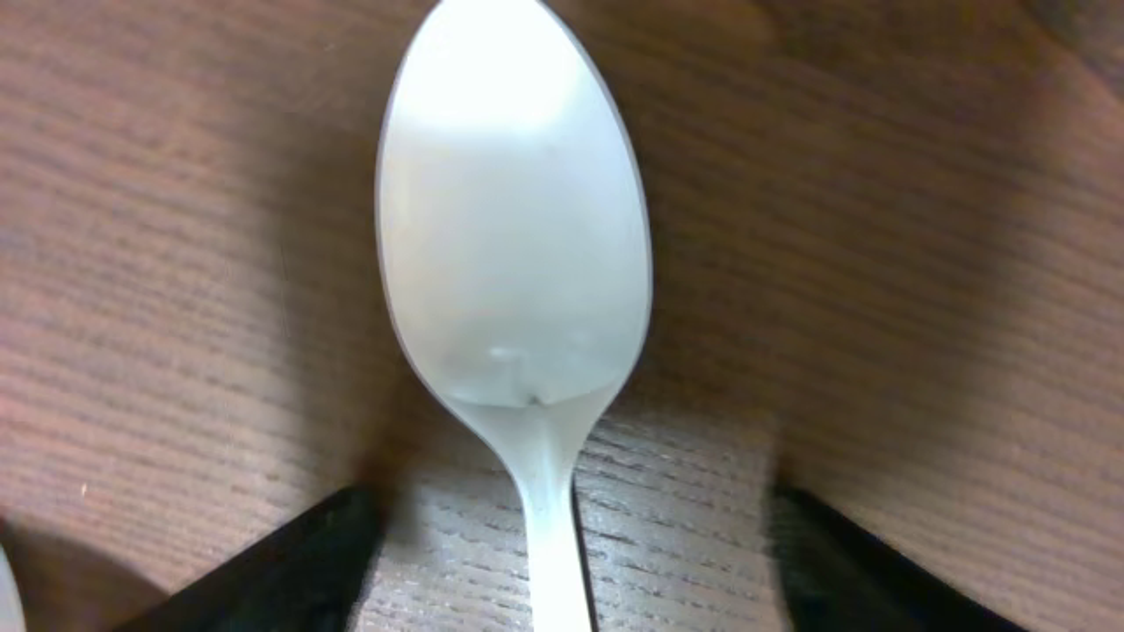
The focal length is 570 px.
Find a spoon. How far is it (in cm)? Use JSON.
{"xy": [513, 218], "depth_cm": 7.9}
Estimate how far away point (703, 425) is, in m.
0.091
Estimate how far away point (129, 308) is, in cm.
8.5
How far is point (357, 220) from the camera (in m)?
0.081
